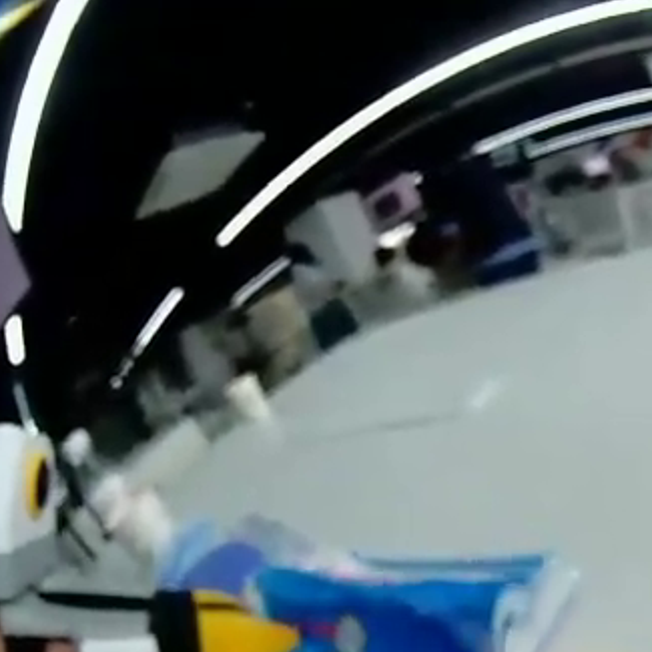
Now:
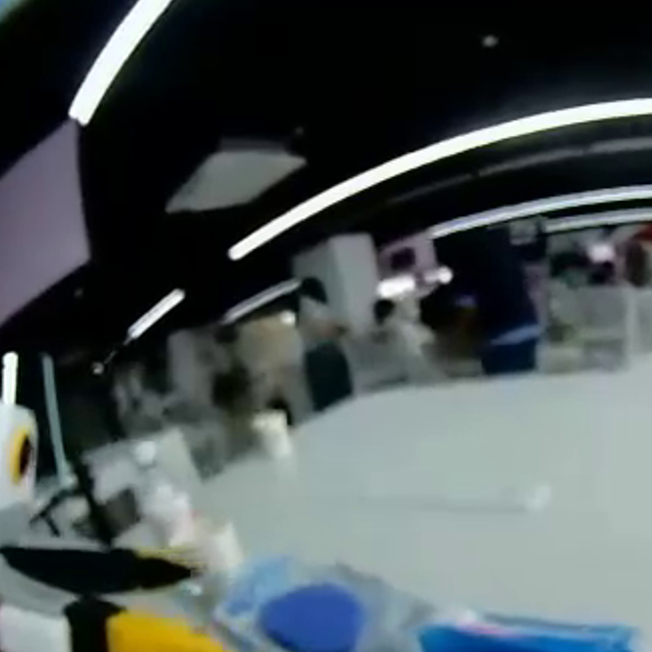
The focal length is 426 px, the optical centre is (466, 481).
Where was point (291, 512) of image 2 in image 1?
[249, 470]
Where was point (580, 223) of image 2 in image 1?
[569, 141]
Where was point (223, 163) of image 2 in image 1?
[182, 158]
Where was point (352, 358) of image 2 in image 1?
[355, 311]
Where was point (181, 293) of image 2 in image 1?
[180, 291]
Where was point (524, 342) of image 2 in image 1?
[520, 257]
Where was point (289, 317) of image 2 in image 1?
[291, 287]
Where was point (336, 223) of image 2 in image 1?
[319, 187]
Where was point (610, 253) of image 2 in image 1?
[606, 165]
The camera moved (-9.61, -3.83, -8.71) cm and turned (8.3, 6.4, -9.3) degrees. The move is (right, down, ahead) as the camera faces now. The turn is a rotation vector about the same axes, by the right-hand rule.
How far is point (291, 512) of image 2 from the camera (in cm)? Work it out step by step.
Match in image 1: (249, 470)
Lens distortion: too large to triangulate
Depth ≈ 56.4 cm
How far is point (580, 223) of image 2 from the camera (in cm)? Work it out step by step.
Match in image 1: (569, 141)
Lens distortion: too large to triangulate
Depth ≈ 447.3 cm
